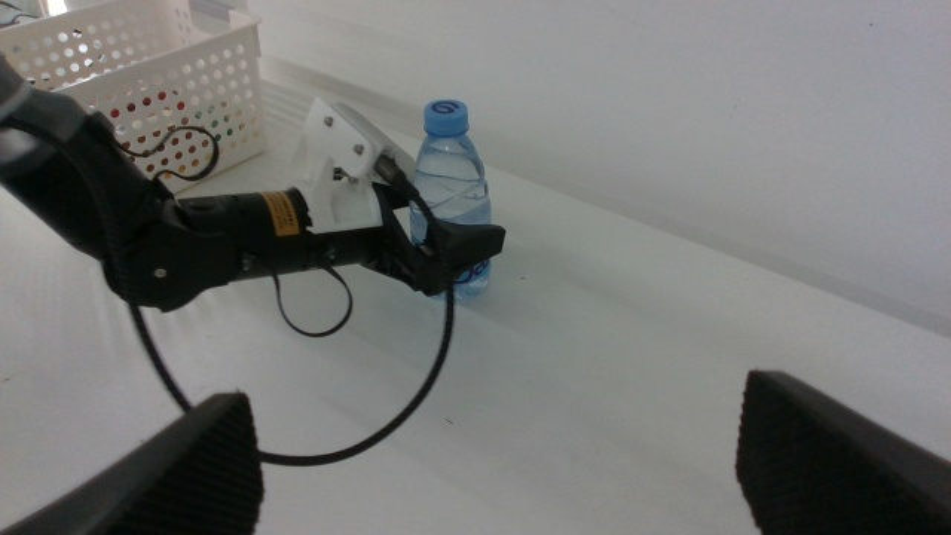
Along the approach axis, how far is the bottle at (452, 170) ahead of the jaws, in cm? around 39.1cm
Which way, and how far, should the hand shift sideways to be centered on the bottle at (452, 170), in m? left by 0.023m
